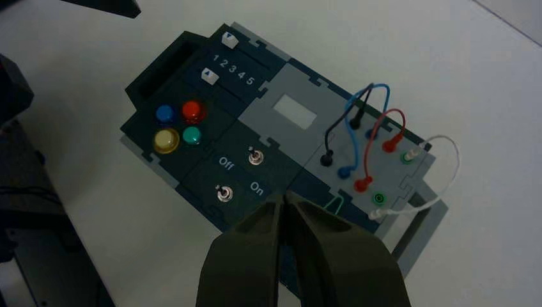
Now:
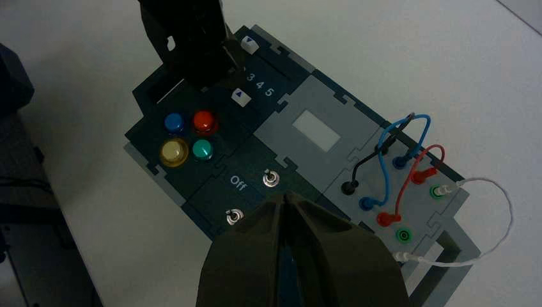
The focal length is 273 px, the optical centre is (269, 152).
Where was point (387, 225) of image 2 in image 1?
[363, 190]
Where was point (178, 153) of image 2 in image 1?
[169, 140]
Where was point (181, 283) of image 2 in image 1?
[180, 265]
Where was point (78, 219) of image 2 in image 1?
[81, 214]
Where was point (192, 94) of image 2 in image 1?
[180, 87]
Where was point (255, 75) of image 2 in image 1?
[237, 66]
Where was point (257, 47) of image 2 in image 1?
[236, 41]
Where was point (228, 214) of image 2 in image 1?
[218, 190]
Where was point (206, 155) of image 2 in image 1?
[196, 141]
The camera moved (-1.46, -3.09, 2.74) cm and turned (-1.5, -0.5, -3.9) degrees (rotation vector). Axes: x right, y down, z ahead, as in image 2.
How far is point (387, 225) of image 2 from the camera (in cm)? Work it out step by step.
Same point in image 1: (363, 190)
Lens distortion: small
Without the rotation = (363, 190) rotated by (1.5, 0.5, 3.9) degrees = (363, 189)
Disparity in y = 189 − 225 = -36 px
Pixels from centre = 189 − 152 = 37 px
Depth = (focal length × move down − pixels from centre × move ahead) / disparity = (273 × (-3.09) − 37 × 2.74) / (-36) = (-843.57 − 101.38) / (-36) = -944.95 / (-36) = 26.2 cm
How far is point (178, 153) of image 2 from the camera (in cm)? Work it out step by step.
Same point in image 1: (169, 140)
Lens distortion: small
Without the rotation = (169, 140) rotated by (1.5, 0.5, 3.9) degrees = (173, 126)
Disparity in y = 126 − 153 = -27 px
Pixels from centre = 126 − 152 = -26 px
Depth = (focal length × move down − pixels from centre × move ahead) / disparity = (273 × (-3.09) − (-26) × 2.74) / (-27) = (-843.57 − (-71.24)) / (-27) = -772.33 / (-27) = 28.6 cm
